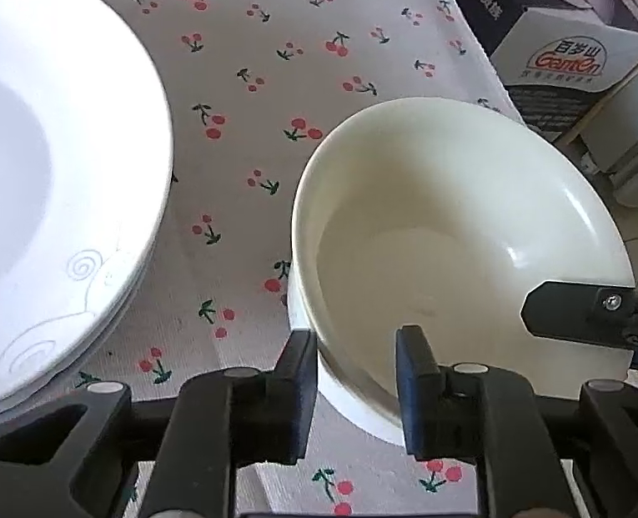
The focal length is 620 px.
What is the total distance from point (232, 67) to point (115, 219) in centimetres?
12.2

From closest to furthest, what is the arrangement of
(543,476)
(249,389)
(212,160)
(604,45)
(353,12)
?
(543,476) → (249,389) → (212,160) → (353,12) → (604,45)

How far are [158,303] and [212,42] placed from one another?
133mm

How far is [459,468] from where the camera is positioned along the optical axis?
21.9 centimetres

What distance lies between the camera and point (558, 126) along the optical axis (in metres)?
0.790

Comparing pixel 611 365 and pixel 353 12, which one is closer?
pixel 611 365

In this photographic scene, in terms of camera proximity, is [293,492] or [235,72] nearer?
[293,492]

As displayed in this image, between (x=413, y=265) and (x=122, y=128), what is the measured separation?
103 millimetres

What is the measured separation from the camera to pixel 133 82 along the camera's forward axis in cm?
19.1

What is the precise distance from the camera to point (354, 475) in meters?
0.205

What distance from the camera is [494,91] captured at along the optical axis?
12.82 inches

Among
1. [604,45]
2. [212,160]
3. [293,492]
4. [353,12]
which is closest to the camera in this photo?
[293,492]

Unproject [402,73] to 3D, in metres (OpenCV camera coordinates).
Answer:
(0.043, -0.095, 0.308)

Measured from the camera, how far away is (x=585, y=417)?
89 millimetres

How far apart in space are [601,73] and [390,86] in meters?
0.518

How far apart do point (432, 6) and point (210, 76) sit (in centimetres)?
15.6

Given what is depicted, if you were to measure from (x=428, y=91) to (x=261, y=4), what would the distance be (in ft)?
0.320

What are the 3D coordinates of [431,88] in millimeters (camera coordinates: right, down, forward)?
(58, -88, 311)

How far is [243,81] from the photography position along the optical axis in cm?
27.0

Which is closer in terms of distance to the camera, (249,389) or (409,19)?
(249,389)

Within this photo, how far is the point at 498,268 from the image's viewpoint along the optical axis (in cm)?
20.5

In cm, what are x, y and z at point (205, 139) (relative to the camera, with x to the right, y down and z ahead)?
(-4.6, -4.8, 24.7)

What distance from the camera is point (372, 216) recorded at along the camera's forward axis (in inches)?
7.59
